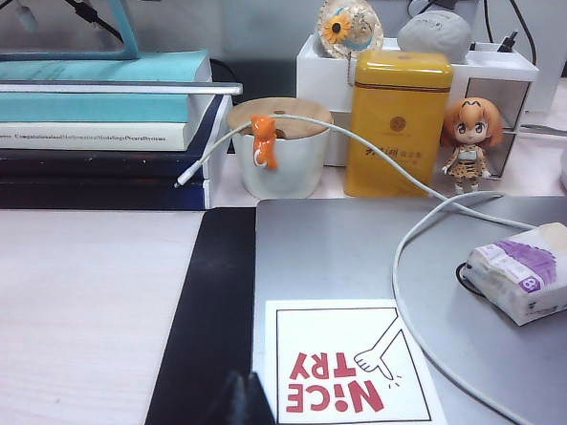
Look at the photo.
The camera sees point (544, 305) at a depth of 0.263 meters.
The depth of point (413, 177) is 0.418 meters.
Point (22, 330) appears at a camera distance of 0.294 meters.
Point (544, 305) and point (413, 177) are 0.182 meters apart.
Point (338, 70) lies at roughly 0.442 meters from the camera.
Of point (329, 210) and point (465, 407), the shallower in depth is point (465, 407).
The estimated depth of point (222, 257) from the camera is 0.357 meters.
